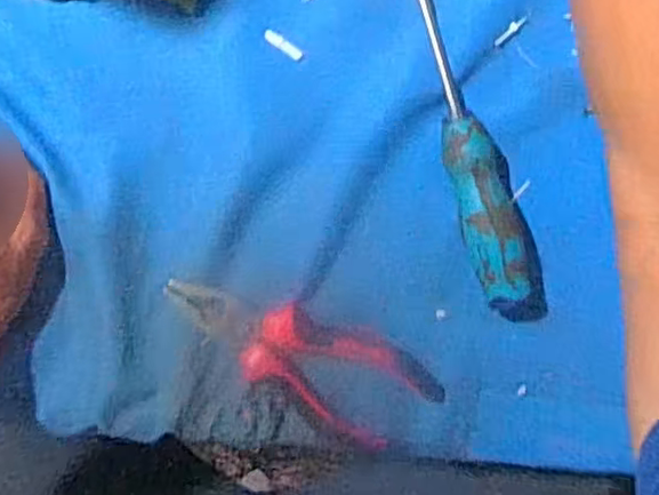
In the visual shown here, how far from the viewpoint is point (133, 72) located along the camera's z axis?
0.380 metres

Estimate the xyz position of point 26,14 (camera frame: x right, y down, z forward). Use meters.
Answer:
(-0.160, -0.123, 0.372)

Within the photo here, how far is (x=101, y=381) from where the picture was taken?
402mm

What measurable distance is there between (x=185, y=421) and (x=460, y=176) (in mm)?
208

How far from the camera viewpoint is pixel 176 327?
0.401 m

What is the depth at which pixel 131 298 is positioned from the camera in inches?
15.52

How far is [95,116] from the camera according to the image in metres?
0.383

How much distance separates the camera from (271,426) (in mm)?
412

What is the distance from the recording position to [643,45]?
10.46 inches

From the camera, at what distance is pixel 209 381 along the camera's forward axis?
0.407 m

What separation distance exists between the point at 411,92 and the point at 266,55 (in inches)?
3.18

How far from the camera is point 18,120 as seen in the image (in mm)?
375

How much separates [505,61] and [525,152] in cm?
5.2

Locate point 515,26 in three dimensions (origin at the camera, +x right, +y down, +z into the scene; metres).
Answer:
(0.101, -0.120, 0.383)

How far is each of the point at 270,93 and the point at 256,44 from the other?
2.7 centimetres

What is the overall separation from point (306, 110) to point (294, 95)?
1.1cm

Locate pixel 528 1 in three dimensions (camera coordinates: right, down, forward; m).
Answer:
(0.107, -0.133, 0.382)

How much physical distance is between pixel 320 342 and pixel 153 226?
4.41 inches
